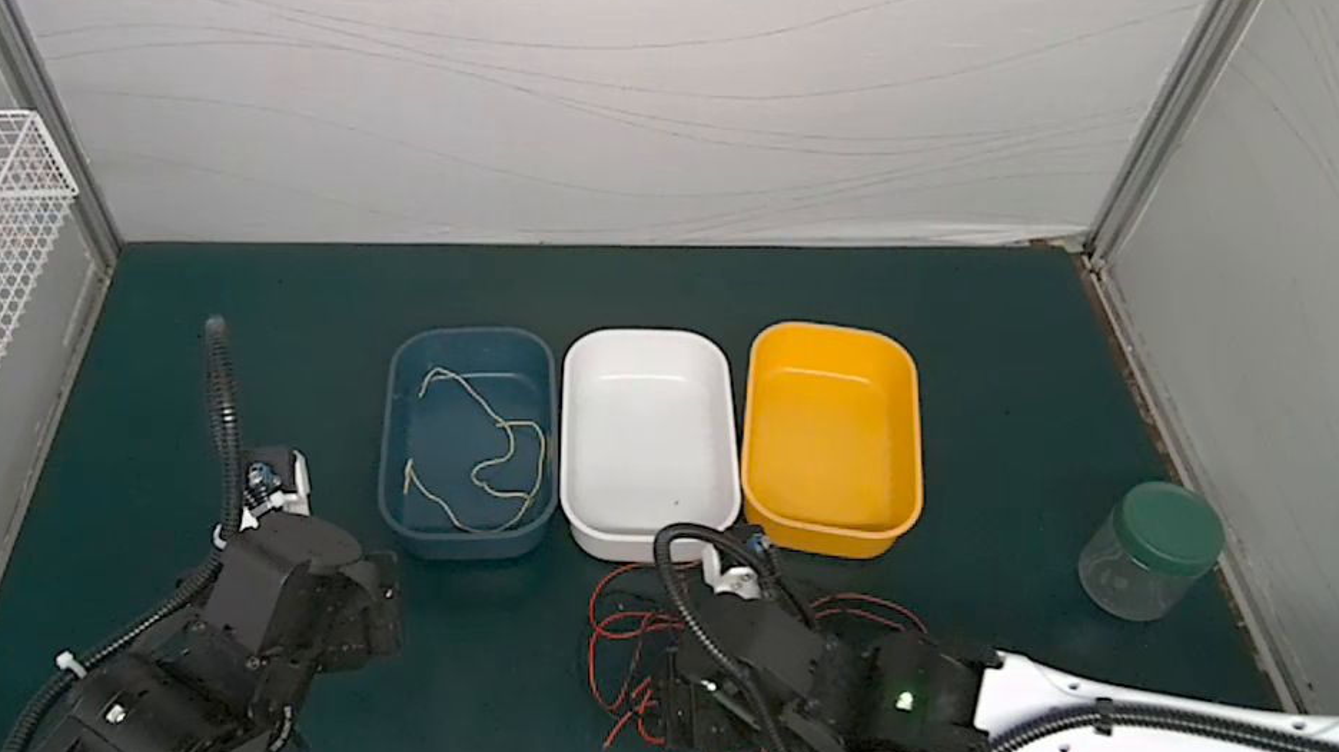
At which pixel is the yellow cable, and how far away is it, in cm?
(507, 425), 106.6 cm
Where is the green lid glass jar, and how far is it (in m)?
(1132, 566), 0.882 m
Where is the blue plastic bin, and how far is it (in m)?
(467, 433), 1.066 m
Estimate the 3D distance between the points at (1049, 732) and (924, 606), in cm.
45.7
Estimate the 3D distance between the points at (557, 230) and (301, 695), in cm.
76.9
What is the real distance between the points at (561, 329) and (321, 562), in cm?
55.6
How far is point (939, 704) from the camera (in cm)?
54.8
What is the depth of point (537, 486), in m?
1.010
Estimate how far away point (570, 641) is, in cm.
92.5
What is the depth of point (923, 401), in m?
1.016
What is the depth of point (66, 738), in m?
0.482
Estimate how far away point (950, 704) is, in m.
0.549
